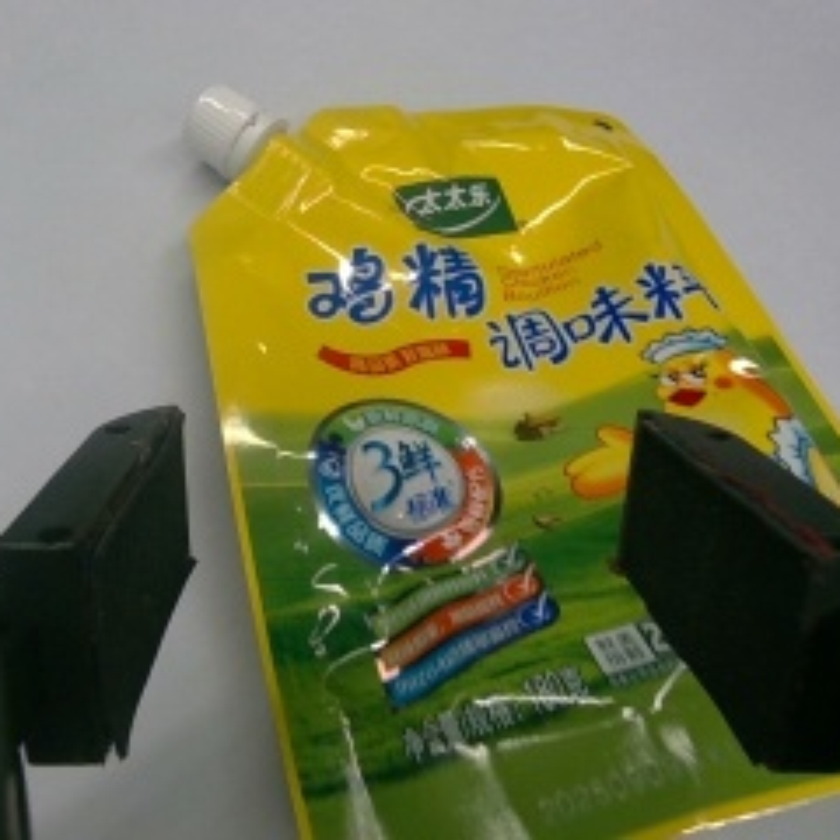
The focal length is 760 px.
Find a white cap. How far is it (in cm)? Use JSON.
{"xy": [225, 131], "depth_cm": 20.9}
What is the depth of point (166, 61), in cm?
23.8
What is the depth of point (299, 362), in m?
0.173
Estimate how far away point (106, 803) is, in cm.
13.8
